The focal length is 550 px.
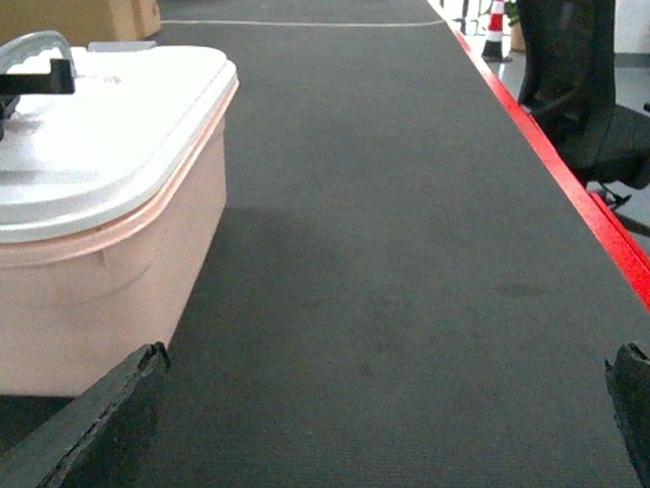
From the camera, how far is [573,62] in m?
1.569

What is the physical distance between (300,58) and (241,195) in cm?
62.7

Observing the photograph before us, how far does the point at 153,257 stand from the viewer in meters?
0.337

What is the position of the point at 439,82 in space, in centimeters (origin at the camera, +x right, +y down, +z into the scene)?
(21.4, -30.1, 101.8)

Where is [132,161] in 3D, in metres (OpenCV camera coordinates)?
(-0.108, -0.046, 0.313)

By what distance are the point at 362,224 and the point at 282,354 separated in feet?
0.677

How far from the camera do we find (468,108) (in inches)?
35.53

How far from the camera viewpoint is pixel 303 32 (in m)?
1.384

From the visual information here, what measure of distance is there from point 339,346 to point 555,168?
431mm

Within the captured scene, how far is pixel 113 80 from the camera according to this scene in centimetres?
45.0

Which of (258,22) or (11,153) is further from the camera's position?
(258,22)

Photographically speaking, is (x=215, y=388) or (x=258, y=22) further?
(x=258, y=22)

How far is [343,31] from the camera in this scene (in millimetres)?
1401

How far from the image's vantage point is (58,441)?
0.246ft

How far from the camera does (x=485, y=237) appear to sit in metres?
0.557

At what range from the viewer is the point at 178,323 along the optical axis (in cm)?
44.1

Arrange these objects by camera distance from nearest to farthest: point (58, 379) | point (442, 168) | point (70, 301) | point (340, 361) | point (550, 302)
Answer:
point (70, 301) < point (58, 379) < point (340, 361) < point (550, 302) < point (442, 168)

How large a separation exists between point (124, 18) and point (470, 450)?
1186mm

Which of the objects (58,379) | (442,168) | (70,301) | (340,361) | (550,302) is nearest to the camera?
(70,301)

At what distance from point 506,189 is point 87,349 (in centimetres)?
49.8

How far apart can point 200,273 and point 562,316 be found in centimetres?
31.2

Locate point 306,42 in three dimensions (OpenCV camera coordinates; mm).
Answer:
(-43, -474, 1292)

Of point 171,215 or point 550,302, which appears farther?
point 550,302
